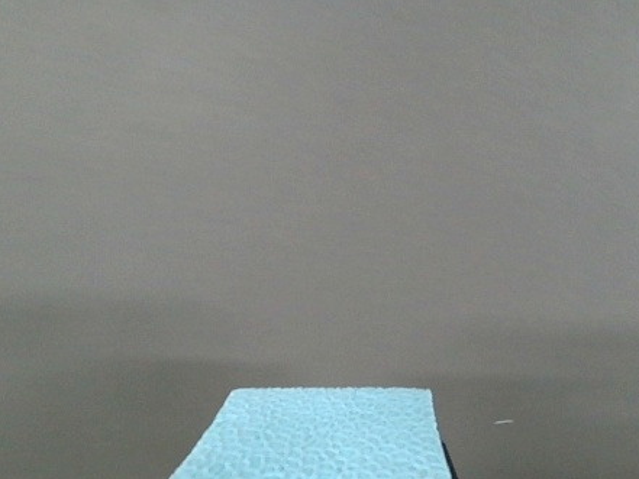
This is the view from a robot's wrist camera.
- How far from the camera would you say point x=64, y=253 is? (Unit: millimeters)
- Somewhere near 321 mm.
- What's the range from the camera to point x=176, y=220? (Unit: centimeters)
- Close to 31.1 cm.
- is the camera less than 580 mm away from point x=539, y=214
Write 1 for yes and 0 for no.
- 1
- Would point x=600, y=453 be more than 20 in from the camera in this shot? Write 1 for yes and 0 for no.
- 0
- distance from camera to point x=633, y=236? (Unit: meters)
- About 0.281 m from the camera.
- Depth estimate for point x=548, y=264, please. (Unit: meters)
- Maybe 0.287 m.
